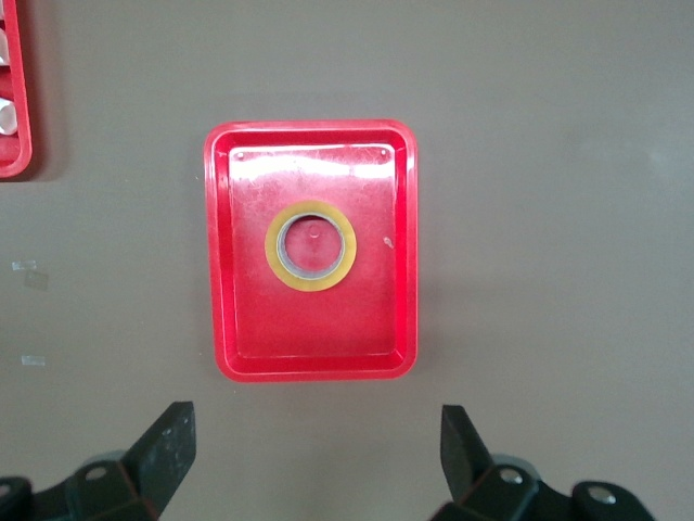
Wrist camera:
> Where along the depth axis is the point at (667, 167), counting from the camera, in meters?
The camera is 0.561m from the point at (667, 167).
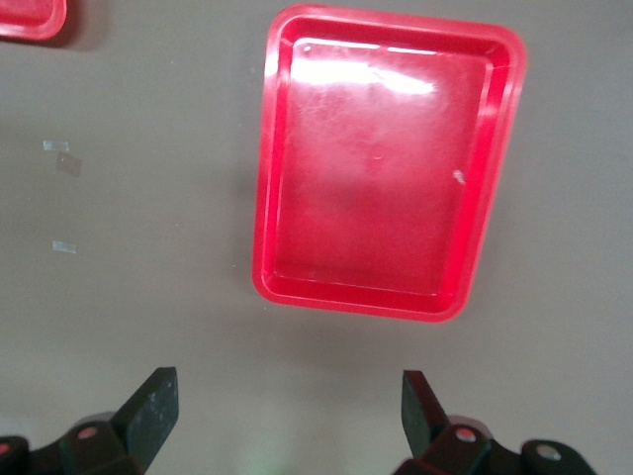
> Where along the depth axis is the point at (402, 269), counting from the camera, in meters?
The camera is 0.487m from the point at (402, 269).
